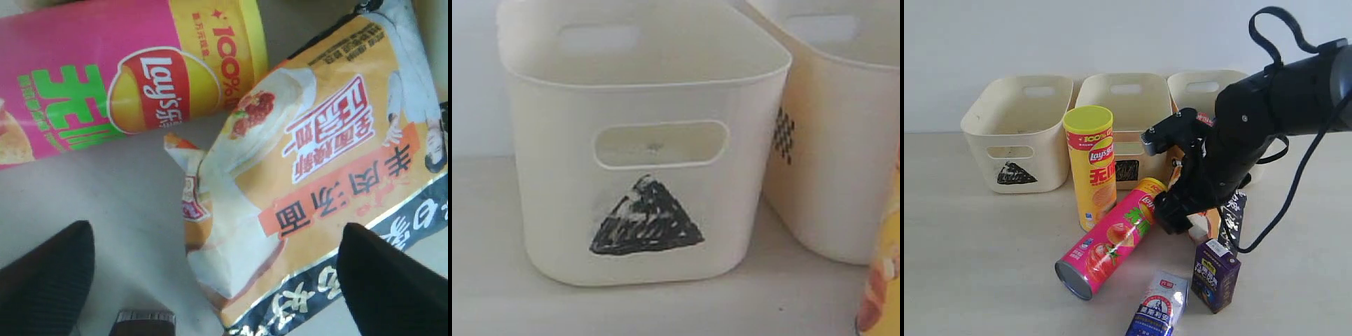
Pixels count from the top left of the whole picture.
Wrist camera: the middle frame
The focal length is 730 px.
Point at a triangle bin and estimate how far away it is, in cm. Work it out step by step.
Position in the image: (638, 110)
Edge pixels: (515, 145), (771, 128)
Apparent span = √((771 - 515)² + (145 - 128)²) = 257 px
Physical span ≈ 15.4 cm
Depth = focal length · physical span / apparent span = 730 · 15.4 / 257 = 43.7 cm
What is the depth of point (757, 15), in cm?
55.7
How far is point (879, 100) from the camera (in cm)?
42.9
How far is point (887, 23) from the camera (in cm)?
63.4
